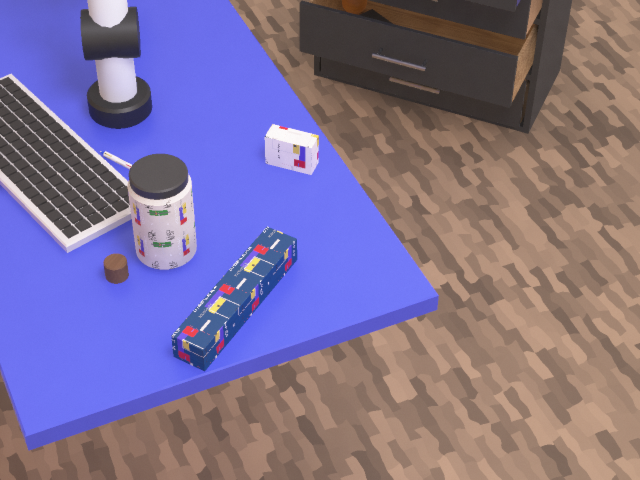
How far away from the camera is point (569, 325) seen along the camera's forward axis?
8.905ft

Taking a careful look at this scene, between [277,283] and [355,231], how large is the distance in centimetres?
13.7

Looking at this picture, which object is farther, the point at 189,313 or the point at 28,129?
the point at 28,129

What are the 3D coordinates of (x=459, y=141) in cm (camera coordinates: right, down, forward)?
(34.4, -24.3, 314.2)

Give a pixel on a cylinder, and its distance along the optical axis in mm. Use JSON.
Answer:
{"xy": [116, 268], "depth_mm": 1559}

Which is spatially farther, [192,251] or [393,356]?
[393,356]

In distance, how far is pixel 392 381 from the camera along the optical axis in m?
2.602

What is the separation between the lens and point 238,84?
6.119 feet

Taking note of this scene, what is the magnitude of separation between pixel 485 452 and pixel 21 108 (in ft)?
3.851

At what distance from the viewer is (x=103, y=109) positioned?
5.802 ft

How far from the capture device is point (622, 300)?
2767mm

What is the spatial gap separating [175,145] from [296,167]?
6.97 inches

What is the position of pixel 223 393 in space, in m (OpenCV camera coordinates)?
(-0.195, 0.311, 2.576)

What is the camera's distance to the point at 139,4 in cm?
200.8

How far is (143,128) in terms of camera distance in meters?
1.792

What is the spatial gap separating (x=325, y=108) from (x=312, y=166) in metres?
1.530

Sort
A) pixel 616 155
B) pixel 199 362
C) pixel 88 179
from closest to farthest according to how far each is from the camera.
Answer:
pixel 199 362
pixel 88 179
pixel 616 155

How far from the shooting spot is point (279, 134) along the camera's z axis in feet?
5.605
